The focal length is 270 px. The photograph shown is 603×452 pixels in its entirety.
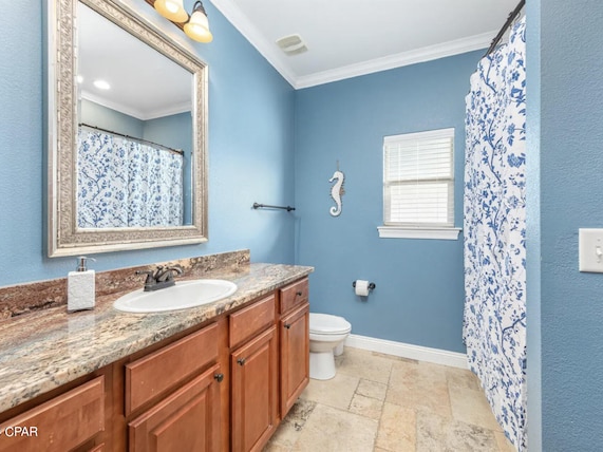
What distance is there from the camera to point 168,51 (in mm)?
1454

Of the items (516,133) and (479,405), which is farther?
(479,405)

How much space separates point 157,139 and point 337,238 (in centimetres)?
179

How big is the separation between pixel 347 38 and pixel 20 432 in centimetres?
270

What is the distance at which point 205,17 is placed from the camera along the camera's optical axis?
4.65 ft

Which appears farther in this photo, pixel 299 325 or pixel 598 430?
pixel 299 325

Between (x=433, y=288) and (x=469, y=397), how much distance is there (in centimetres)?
79

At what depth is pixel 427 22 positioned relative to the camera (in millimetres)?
2025

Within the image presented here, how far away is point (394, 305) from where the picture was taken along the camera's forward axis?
2479 mm

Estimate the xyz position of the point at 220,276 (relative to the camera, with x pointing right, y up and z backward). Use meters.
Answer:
(-0.47, -0.29, -1.57)

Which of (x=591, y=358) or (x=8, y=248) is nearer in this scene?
(x=591, y=358)

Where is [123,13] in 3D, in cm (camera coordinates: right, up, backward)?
(-81, 96, -123)

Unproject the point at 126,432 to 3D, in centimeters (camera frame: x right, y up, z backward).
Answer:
(-47, -55, -72)

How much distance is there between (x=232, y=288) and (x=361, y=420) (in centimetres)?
119

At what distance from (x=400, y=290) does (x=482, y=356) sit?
0.85m

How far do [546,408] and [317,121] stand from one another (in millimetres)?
2615

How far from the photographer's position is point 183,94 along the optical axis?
155 centimetres

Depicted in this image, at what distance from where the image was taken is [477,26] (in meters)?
2.06

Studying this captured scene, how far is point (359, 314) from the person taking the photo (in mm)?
2613

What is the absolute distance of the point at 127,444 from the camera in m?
0.72

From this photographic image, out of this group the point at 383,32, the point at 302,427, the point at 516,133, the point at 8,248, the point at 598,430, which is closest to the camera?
the point at 598,430

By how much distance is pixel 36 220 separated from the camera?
0.96 meters

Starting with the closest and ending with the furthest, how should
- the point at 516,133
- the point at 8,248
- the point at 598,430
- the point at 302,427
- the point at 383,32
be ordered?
the point at 598,430
the point at 8,248
the point at 516,133
the point at 302,427
the point at 383,32
